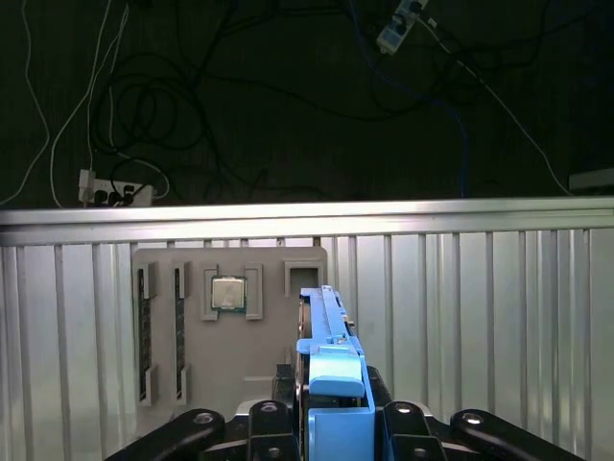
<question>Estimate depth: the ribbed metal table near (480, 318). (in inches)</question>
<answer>about 17.3 in</answer>
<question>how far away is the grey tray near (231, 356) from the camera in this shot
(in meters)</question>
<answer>about 0.411 m</answer>
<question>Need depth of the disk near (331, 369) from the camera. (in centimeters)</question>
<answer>about 11.9 cm</answer>
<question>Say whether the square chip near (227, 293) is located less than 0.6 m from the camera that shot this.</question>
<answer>yes</answer>
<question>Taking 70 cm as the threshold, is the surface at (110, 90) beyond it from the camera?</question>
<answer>yes</answer>
